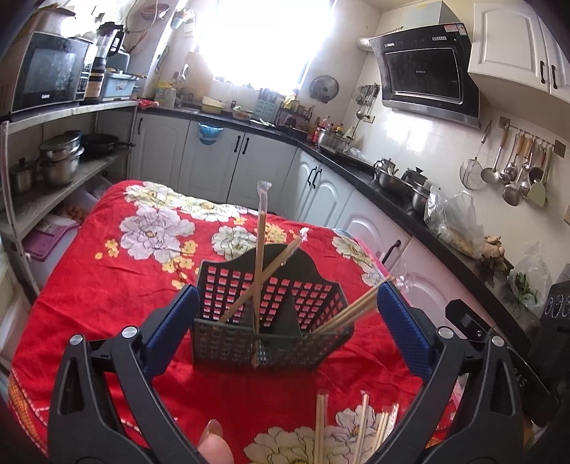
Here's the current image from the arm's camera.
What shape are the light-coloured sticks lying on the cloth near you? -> They are long, thin and straight.
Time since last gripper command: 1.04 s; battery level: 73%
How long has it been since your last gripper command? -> It has been 1.04 s since my last gripper command.
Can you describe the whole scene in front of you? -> I'm looking at a kitchen with a table covered by a red floral cloth, on which a black slatted basket holds a few long utensils and more sticks lie nearby. Behind it are pale cabinets with a dark countertop, a bright window and a built-in black appliance on the wall. Shelves with pots stand on the left, and ladles and other utensils hang on the right.
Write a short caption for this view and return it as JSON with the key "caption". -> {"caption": "A black utensil basket on a red floral tablecloth in a kitchen"}
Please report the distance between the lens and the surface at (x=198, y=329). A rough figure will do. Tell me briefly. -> The camera is separated from the surface at (x=198, y=329) by 186 millimetres.
